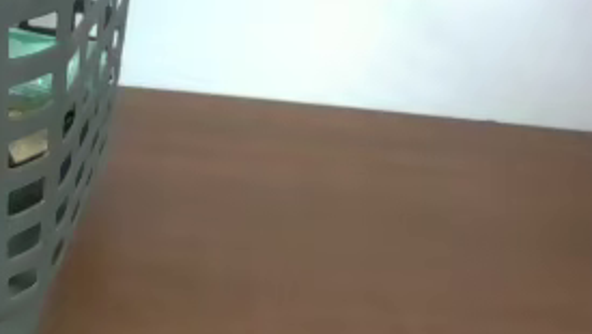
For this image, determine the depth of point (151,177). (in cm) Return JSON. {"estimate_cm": 48.3}
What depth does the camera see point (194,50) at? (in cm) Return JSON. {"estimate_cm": 61.1}
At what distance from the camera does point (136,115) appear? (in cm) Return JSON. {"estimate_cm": 56.6}
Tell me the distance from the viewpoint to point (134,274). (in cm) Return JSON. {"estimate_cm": 38.8}
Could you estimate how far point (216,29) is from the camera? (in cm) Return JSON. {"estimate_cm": 60.2}
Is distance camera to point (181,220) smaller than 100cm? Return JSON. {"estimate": true}
